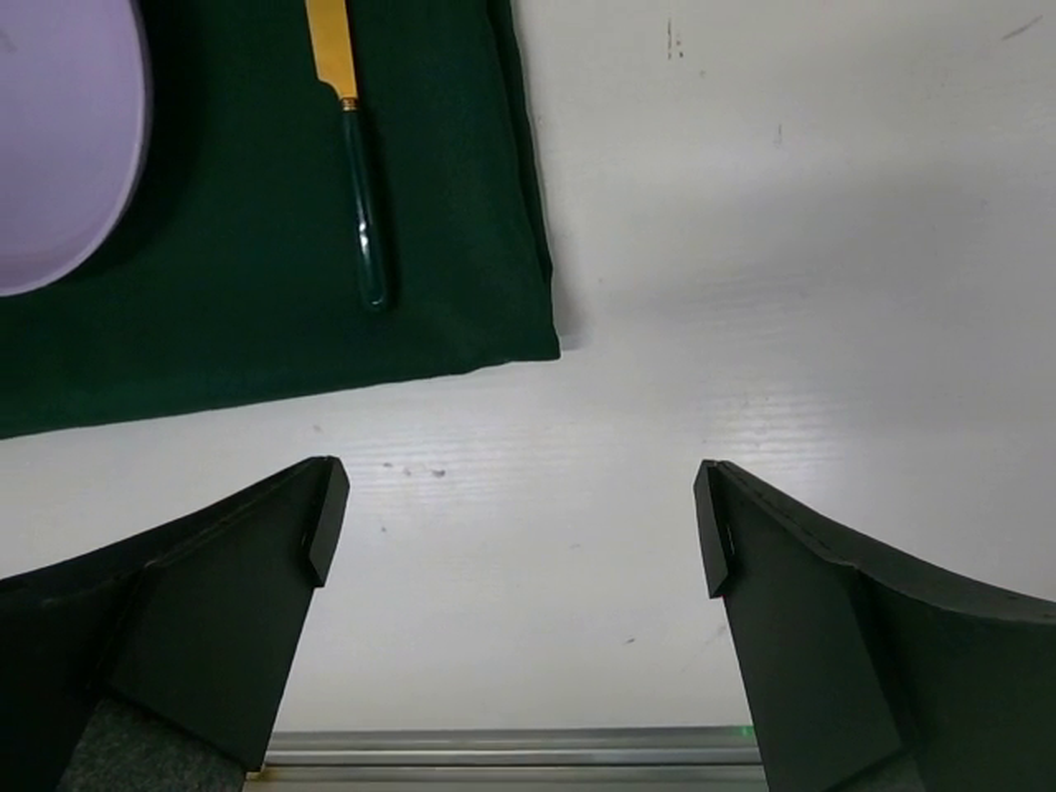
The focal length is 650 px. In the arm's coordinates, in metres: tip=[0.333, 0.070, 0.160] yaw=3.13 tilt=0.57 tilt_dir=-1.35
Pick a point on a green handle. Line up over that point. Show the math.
Green handle: pixel (355, 182)
Where the gripper would land: (579, 333)
Gap right in the image ≈ -0.092 m
Gap up in the image ≈ 0.064 m
Image right, in the arm's axes = (cos(yaw), sin(yaw)) = (cos(3.13), sin(3.13)) = (-1.000, 0.012)
Image up, in the arm's axes = (-sin(yaw), cos(yaw)) = (-0.012, -1.000)
Move = gap right * image right + gap up * image up = -0.092 * (-1.000, 0.012) + 0.064 * (-0.012, -1.000) = (0.091, -0.065) m
Target = tip + move = (0.333, 0.070) + (0.091, -0.065) = (0.424, 0.005) m
Distance to move = sqrt(0.091^2 + (-0.065)^2) = 0.112 m
Lined up already (within 0.02 m)? 0.112 >= 0.02, so no
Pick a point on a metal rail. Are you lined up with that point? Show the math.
Metal rail: pixel (495, 751)
Where the gripper would land: (579, 333)
Gap right in the image ≈ -0.045 m
Gap up in the image ≈ -0.255 m
Image right, in the arm's axes = (cos(yaw), sin(yaw)) = (cos(3.13), sin(3.13)) = (-1.000, 0.012)
Image up, in the arm's axes = (-sin(yaw), cos(yaw)) = (-0.012, -1.000)
Move = gap right * image right + gap up * image up = -0.045 * (-1.000, 0.012) + (-0.255) * (-0.012, -1.000) = (0.048, 0.254) m
Target = tip + move = (0.333, 0.070) + (0.048, 0.254) = (0.381, 0.324) m
Distance to move = sqrt(0.048^2 + 0.254^2) = 0.258 m
Lined up (within 0.02 m)? 0.258 >= 0.02, so no
